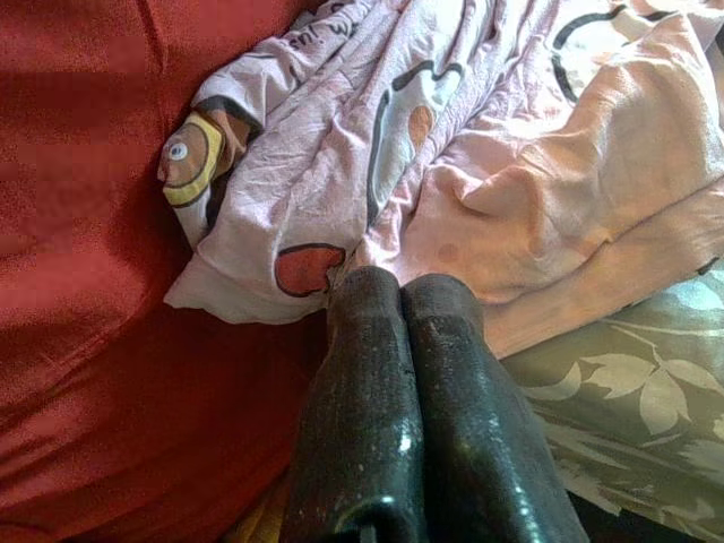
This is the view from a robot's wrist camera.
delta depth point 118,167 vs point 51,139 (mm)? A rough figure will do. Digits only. 54
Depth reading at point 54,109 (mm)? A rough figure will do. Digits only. 203
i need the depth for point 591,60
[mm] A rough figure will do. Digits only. 433
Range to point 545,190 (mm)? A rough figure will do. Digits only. 287
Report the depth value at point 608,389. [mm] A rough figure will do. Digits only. 328
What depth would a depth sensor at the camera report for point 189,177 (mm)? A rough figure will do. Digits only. 295
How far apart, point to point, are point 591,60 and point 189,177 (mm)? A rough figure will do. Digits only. 387
